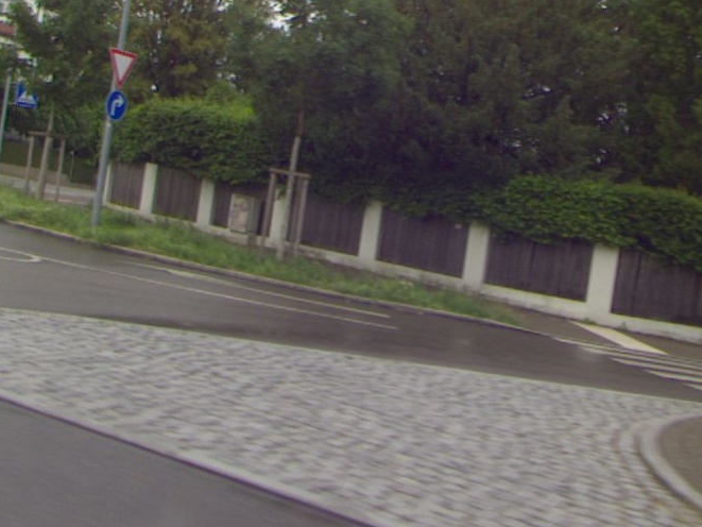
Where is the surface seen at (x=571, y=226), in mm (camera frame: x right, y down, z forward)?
(4571, -748, 21603)

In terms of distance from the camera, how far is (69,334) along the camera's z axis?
1016 cm

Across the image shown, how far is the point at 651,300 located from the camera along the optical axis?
21.8 metres

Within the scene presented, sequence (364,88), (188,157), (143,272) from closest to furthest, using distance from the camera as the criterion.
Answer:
(143,272)
(364,88)
(188,157)

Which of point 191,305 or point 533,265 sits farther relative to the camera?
point 533,265

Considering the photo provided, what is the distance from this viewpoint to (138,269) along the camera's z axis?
17780mm

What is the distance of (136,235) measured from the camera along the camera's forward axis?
20.0 metres

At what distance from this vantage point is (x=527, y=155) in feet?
72.6

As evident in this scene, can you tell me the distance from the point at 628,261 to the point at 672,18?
5.79 metres

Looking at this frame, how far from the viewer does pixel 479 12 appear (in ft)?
75.9

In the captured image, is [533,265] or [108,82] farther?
[108,82]

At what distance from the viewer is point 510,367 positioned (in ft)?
43.9

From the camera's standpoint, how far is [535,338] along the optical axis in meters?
18.2

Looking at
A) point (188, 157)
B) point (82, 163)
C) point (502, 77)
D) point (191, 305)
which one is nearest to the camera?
point (191, 305)

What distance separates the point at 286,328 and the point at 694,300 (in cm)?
1161

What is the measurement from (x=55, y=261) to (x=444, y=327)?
6.26m

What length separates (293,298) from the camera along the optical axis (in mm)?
18416

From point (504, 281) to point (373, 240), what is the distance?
3.66 metres

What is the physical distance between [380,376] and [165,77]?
85.2ft

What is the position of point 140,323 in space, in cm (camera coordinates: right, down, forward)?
(-235, 64, 1184)

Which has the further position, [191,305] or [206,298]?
[206,298]

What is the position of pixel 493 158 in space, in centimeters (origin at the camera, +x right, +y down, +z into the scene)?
(313, -222, 2280)

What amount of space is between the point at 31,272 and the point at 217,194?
13893mm
